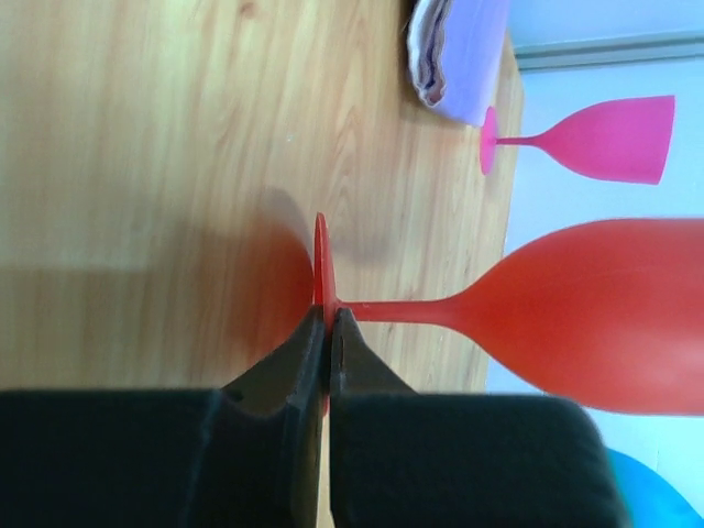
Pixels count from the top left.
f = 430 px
[INFO] the surface at column 697, row 392 → the surface at column 623, row 94 length: 64 cm
[INFO] real distance the surface at column 667, row 259 to the surface at column 294, row 62: 15 cm
[INFO] farther from viewpoint the surface at column 645, row 480 vs the surface at column 697, row 392: the surface at column 645, row 480
[INFO] lens-to-surface at column 294, row 62 distance: 17 cm
[INFO] closer to camera (the surface at column 554, row 300 vs the surface at column 572, row 54): the surface at column 554, row 300
[INFO] measured distance the surface at column 572, row 54 to the surface at column 645, row 480: 57 cm
[INFO] which nearer the surface at column 667, row 259 or the surface at column 623, row 94: the surface at column 667, row 259
